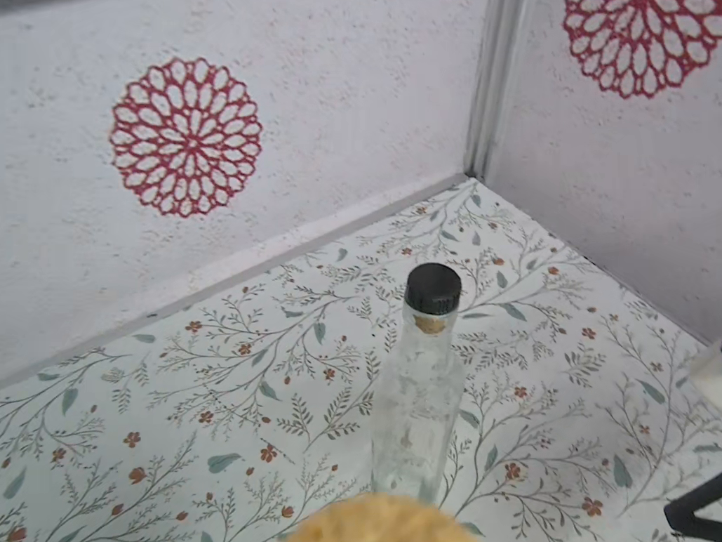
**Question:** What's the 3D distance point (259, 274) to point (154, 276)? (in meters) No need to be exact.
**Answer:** roughly 0.13 metres

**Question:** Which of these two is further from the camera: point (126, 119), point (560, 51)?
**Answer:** point (560, 51)

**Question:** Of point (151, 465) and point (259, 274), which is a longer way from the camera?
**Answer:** point (259, 274)

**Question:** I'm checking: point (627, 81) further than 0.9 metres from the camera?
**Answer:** no

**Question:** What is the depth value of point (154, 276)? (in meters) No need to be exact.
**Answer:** roughly 0.60 metres

